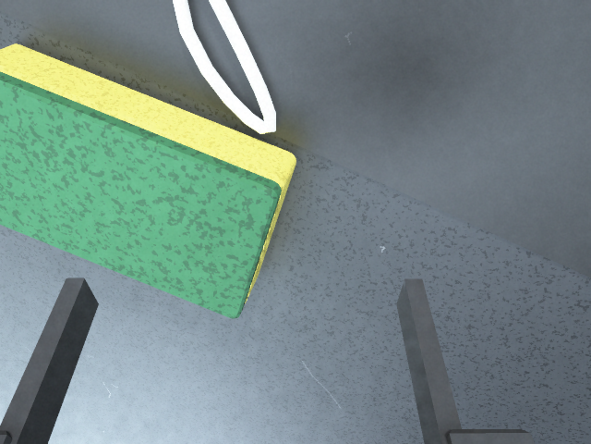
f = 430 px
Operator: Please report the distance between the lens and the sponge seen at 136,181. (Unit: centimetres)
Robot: 14.2 cm.
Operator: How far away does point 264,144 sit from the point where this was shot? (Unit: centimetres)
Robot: 14.6 cm.
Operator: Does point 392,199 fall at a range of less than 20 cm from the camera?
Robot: Yes.
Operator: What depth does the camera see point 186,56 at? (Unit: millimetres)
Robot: 137 mm.
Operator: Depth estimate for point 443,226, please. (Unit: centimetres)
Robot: 15.1 cm.
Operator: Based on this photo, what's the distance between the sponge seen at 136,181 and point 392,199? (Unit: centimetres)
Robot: 8.7 cm.
